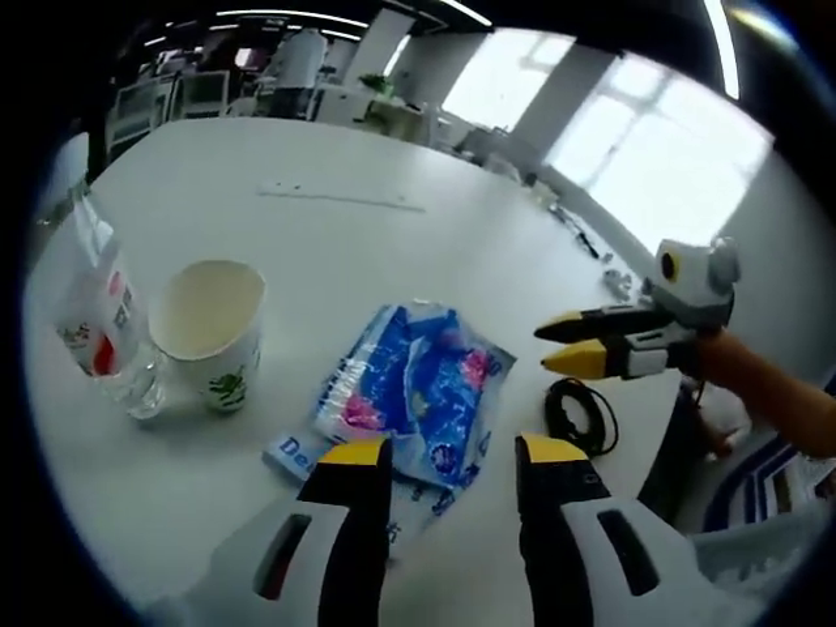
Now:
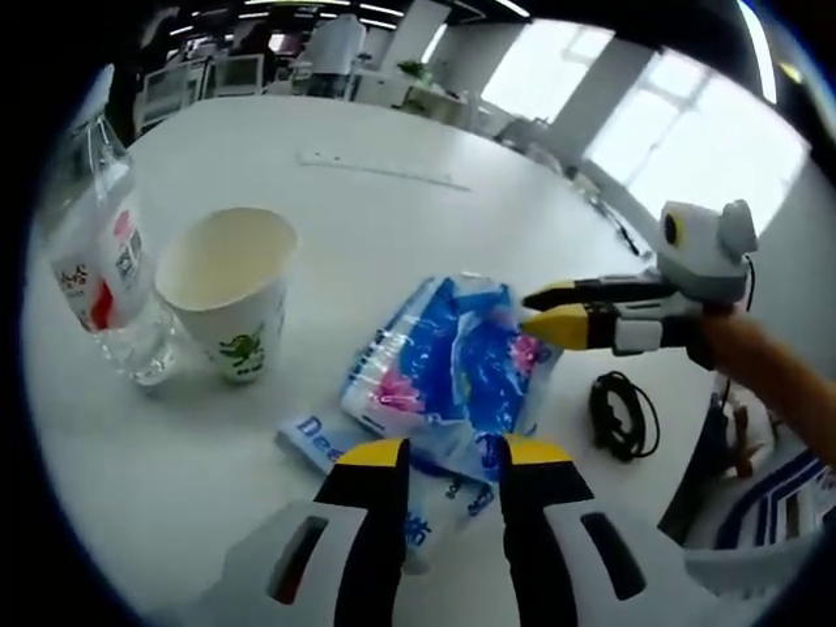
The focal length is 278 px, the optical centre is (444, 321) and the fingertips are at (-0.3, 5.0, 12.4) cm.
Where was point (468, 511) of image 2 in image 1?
[432, 511]
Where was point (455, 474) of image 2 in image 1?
[416, 480]
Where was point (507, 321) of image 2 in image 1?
[458, 342]
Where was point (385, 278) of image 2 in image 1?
[346, 308]
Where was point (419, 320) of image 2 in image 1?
[377, 347]
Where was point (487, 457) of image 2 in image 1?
[444, 465]
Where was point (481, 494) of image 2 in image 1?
[443, 496]
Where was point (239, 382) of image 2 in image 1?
[225, 411]
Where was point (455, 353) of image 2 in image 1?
[407, 376]
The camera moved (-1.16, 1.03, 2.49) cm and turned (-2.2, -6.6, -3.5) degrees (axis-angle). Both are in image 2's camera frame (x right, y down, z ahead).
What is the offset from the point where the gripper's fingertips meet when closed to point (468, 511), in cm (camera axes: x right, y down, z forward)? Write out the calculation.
In image 1: (432, 511)
Lens distortion: too large to triangulate
Depth by eye ≈ 13.5 cm
Right of the camera ≈ 1.4 cm
Down from the camera ≈ 11.1 cm
From the fingertips = (right, down, depth) - fingertips = (1.4, 11.1, 13.5) - (-0.3, 5.0, 12.4) = (1.7, 6.1, 1.1) cm
Would the fingertips close on that exact spot? no
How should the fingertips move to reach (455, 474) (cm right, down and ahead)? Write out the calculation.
In image 1: (416, 480)
Lens distortion: too large to triangulate
Depth by eye ≈ 14.8 cm
Right of the camera ≈ 0.7 cm
Down from the camera ≈ 9.1 cm
From the fingertips = (right, down, depth) - fingertips = (0.7, 9.1, 14.8) - (-0.3, 5.0, 12.4) = (1.0, 4.1, 2.4) cm
Would the fingertips close on that exact spot? no
